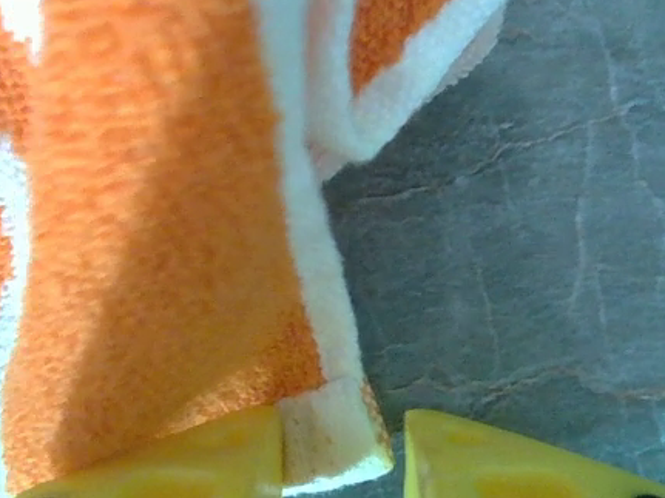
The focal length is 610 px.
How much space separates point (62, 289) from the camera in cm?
7.6

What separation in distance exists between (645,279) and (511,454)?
1.29 inches

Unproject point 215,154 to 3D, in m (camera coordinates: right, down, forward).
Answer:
(-0.014, -0.011, 0.070)

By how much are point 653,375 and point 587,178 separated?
0.030 m

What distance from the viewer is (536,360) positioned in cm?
9.0

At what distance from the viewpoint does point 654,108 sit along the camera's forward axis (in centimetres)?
8.2

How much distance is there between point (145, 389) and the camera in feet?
0.268

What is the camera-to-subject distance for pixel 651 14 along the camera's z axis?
0.080 meters

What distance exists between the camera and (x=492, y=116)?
0.279 ft

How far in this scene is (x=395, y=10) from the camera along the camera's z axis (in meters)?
0.070

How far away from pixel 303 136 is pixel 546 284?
0.139 ft

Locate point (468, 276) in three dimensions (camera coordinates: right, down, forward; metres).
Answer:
(0.020, 0.004, 0.089)

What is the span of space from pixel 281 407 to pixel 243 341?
0.011m

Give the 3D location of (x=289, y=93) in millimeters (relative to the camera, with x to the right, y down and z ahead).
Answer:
(-5, -18, 70)

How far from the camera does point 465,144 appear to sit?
0.283ft

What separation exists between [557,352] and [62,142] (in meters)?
0.073

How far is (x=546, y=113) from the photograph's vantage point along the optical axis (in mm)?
84

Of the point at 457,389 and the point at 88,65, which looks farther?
the point at 457,389

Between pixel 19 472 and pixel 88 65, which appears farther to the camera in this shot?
pixel 19 472

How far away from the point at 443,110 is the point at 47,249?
5.6 centimetres
